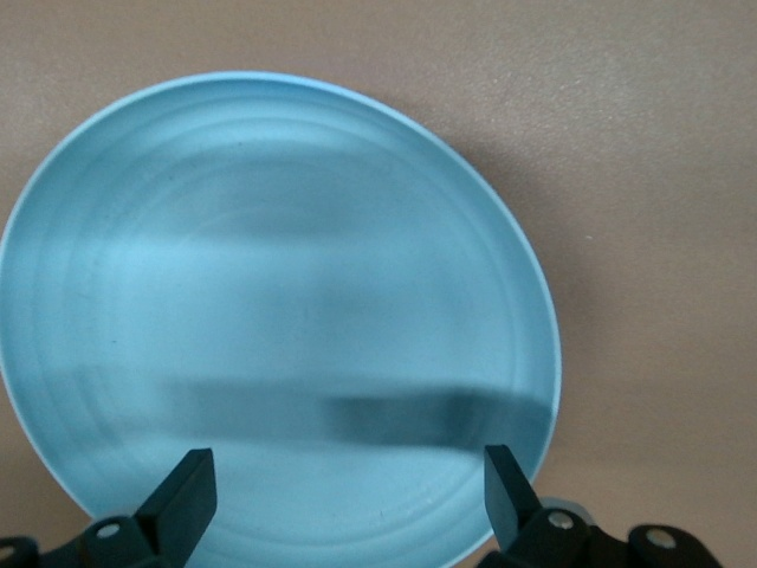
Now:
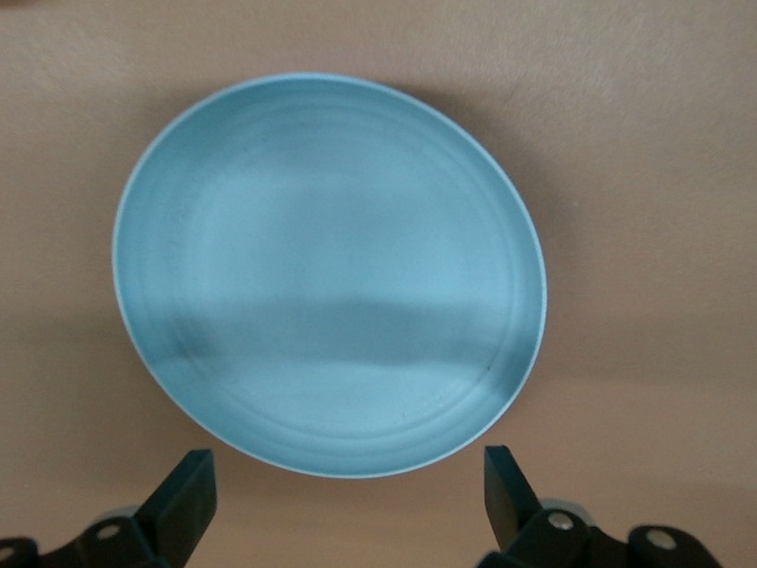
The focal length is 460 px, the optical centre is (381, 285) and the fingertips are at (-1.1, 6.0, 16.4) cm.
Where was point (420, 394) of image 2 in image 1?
[402, 485]
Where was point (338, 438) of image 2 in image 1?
[298, 545]
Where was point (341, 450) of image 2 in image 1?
[301, 561]
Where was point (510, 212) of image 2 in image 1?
[513, 264]
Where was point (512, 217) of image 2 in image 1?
[516, 270]
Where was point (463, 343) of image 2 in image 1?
[455, 420]
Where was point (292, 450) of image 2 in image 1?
[238, 562]
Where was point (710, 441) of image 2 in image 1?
out of view
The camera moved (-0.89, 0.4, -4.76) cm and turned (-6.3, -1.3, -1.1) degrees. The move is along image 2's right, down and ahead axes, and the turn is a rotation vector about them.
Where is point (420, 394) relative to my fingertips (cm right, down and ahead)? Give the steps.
Match in image 1: (402, 485)
Lens distortion: small
With the camera's turn undone = (402, 485) rotated by (6.3, 1.3, 1.1) degrees = (408, 428)
Shift in y = 428 - 394 = 34 px
Pixels from centre = 428 - 285 = 143 px
Depth = (focal length * move down - pixels from centre * move ahead) / shift = (460 * 0.4 - 143 * (-4.76)) / 34 = (184 - (-680.68)) / 34 = 864.68 / 34 = 25.4 cm
Right of the camera = (x - centre x) * depth / focal length = (420 - 381) * 25.4 / 460 = 2.2 cm
Down from the camera = (y - centre y) * depth / focal length = (394 - 285) * 25.4 / 460 = 6.0 cm
Offset = (right, down, depth) - fingertips = (2.2, 6.0, 25.4) - (-1.1, 6.0, 16.4) = (3.3, 0.0, 9.0) cm
Between the fingers? no
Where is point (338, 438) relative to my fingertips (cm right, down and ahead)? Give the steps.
Match in image 1: (298, 545)
Lens distortion: small
With the camera's turn undone = (298, 545) rotated by (6.3, 1.3, 1.1) degrees = (309, 480)
Shift in y = 480 - 438 = 42 px
Pixels from centre = 480 - 285 = 195 px
Depth = (focal length * move down - pixels from centre * move ahead) / shift = (460 * 0.4 - 195 * (-4.76)) / 42 = (184 - (-928.2)) / 42 = 1112.2 / 42 = 26.5 cm
Right of the camera = (x - centre x) * depth / focal length = (338 - 381) * 26.5 / 460 = -2.5 cm
Down from the camera = (y - centre y) * depth / focal length = (438 - 285) * 26.5 / 460 = 8.8 cm
Offset = (right, down, depth) - fingertips = (-2.5, 8.8, 26.5) - (-1.1, 6.0, 16.4) = (-1.4, 2.8, 10.1) cm
Between the fingers? no
